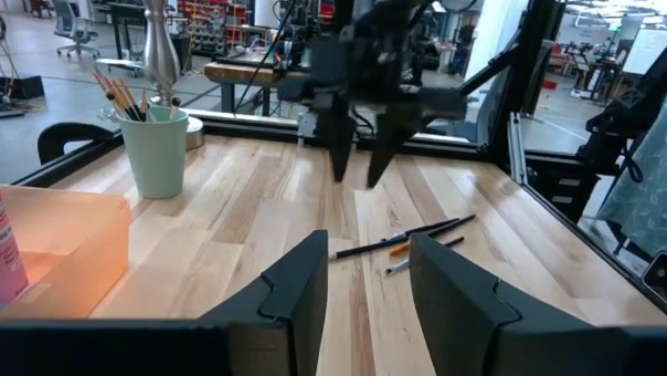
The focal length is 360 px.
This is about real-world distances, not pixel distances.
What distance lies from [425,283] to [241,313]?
0.05 metres

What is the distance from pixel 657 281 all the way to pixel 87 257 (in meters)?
0.56

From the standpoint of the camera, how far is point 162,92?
62.3 cm

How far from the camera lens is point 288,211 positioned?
1.611 feet

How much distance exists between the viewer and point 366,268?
0.39 metres

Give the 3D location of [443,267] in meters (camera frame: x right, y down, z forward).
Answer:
(0.025, 0.018, 0.082)

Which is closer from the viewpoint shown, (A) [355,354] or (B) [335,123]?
(A) [355,354]

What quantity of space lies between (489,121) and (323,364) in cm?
67.2

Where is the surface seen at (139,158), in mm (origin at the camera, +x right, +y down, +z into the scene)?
(-243, -36, 451)

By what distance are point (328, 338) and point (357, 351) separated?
0.085ft

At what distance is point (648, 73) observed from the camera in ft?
2.31

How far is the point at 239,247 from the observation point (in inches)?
15.88

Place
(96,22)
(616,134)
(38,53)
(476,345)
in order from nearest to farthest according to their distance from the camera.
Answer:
(476,345), (616,134), (38,53), (96,22)

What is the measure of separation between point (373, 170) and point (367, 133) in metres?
0.46

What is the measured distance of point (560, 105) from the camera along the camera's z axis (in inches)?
155.07

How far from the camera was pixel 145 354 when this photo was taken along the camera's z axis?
0.04m

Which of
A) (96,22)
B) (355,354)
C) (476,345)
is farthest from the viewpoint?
(96,22)

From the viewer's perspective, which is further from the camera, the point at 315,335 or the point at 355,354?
the point at 355,354

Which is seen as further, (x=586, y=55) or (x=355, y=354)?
(x=586, y=55)

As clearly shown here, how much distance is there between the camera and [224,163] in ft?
2.05

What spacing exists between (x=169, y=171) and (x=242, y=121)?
35.9 cm

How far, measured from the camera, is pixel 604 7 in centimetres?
369.6

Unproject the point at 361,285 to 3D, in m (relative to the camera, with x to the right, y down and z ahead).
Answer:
(0.029, 0.100, 0.363)
